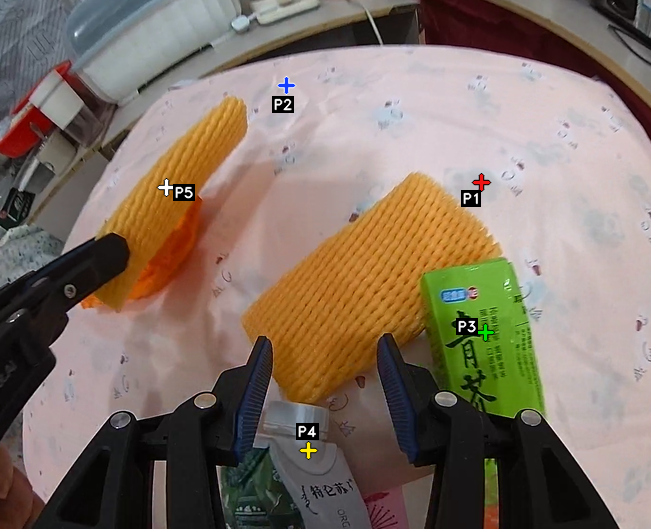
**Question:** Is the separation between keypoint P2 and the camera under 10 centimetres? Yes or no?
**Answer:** No

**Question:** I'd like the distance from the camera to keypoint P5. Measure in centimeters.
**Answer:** Around 13 centimetres

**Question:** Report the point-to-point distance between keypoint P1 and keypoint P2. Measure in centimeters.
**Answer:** Around 22 centimetres

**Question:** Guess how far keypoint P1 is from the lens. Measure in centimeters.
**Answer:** Around 16 centimetres

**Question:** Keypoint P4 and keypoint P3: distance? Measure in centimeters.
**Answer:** Around 8 centimetres

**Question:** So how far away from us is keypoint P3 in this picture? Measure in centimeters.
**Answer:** Around 10 centimetres

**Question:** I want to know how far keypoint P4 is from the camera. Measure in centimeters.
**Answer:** Around 10 centimetres

